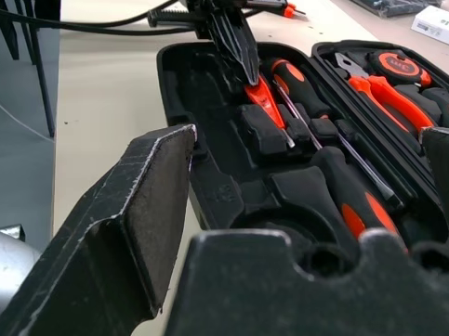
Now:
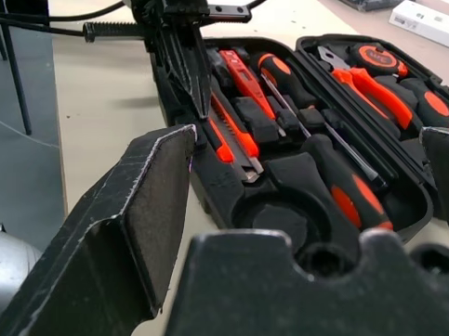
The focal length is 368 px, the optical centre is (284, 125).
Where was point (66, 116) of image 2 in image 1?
[64, 122]
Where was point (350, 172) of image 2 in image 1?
[363, 189]
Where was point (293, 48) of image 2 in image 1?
[308, 54]
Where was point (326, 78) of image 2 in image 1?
[342, 86]
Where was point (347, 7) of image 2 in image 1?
[367, 13]
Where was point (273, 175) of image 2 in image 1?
[278, 190]
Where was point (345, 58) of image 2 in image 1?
[363, 65]
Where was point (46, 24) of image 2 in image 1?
moved
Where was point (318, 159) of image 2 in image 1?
[328, 173]
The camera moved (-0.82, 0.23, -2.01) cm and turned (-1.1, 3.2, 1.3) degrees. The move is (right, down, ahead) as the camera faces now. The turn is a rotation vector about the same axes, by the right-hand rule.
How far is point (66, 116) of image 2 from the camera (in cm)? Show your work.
Same point in image 1: (64, 122)
Lens distortion: small
Without the rotation = (64, 122) rotated by (1.1, -3.2, -1.3) degrees = (35, 120)
Shift in x = 35 - 66 = -31 px
Pixels from centre = 35 - 284 = -249 px
Depth = (focal length × move right - pixels from centre × move ahead) / shift = (368 × (-0.82) - (-249) × (-2.01)) / (-31) = (-301.76 - 500.49) / (-31) = -802.25 / (-31) = 25.9 cm
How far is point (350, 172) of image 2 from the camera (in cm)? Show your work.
Same point in image 1: (363, 189)
Lens distortion: small
Without the rotation = (363, 189) rotated by (1.1, -3.2, -1.3) degrees = (343, 180)
Shift in y = 180 - 172 = 8 px, too small to triangulate
Estimated depth ≈ 24.8 cm
